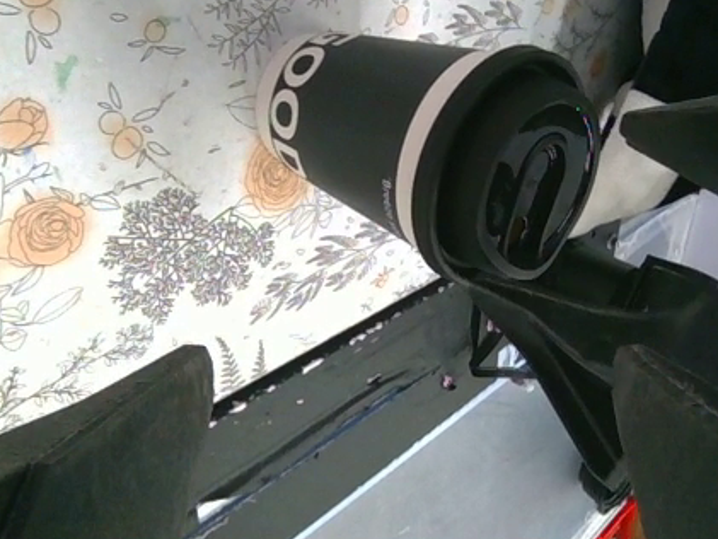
Q: How far is it from point x=340, y=285 over to point x=439, y=89? [inches] Roughly is fine.
A: 7
Q: Can you tell how far point x=280, y=538 is from the camera? [inches] Roughly is fine.
A: 17
Q: Is the camera closer to point x=340, y=285 than to point x=498, y=314? (Y/N)
A: N
Q: Of point x=439, y=89 and point x=268, y=314, which lies nearer to the camera?
A: point x=439, y=89
Q: Between point x=498, y=314 and point x=161, y=330, how far is it? [inches] Roughly is fine.
A: 6
Q: What is the distance between point x=268, y=314 and point x=280, y=538, measured point to point? [inches] Roughly is fine.
A: 6
